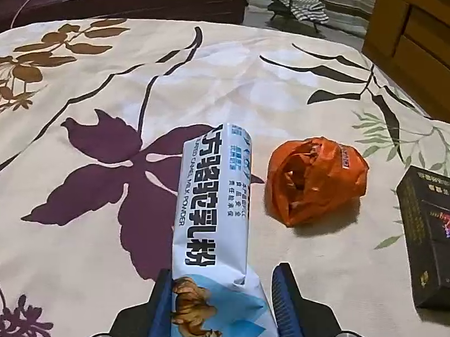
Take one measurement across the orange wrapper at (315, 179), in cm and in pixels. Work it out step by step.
Actual size ~ 3.9 cm
Opposite edges: (296, 141), (330, 210)
Apparent size = sqrt((330 - 296)**2 + (210 - 141)**2) = 77 px
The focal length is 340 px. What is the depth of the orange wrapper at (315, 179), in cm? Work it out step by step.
Distance = focal length * actual size / apparent size = 340 * 3.9 / 77 = 17.2 cm
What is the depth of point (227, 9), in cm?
181.4
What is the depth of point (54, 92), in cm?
23.5
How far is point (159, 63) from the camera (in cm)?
29.5
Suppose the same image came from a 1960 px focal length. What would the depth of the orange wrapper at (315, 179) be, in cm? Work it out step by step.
Distance = focal length * actual size / apparent size = 1960 * 3.9 / 77 = 99.3 cm
